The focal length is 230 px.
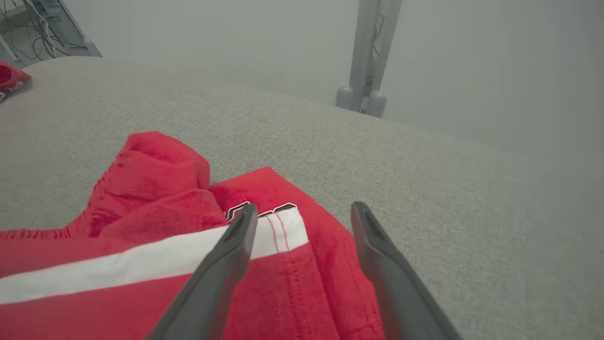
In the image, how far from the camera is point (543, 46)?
341 millimetres

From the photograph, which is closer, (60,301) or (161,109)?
(60,301)

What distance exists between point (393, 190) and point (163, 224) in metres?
0.198

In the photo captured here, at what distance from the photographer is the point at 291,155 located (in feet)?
0.839

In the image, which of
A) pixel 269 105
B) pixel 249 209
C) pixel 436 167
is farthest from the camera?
pixel 269 105

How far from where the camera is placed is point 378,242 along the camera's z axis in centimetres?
8.1

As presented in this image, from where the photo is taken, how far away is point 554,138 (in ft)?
1.365

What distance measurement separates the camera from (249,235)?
0.089m

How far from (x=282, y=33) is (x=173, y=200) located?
1.625 ft

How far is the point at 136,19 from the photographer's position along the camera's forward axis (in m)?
0.652

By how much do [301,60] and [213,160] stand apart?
15.76 inches

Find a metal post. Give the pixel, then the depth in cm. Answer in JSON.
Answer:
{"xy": [365, 56], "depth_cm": 48.3}

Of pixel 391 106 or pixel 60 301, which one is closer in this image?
pixel 60 301

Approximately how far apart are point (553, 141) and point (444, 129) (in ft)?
0.612

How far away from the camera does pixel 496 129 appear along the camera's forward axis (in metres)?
0.457

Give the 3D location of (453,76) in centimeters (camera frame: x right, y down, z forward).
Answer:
(28.4, -17.7, 43.2)

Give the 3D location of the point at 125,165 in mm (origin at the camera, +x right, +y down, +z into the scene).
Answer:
(-113, -3, 149)

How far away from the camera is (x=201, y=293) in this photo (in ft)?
0.204

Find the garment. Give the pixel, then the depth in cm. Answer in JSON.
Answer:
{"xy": [155, 208], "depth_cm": 13.6}
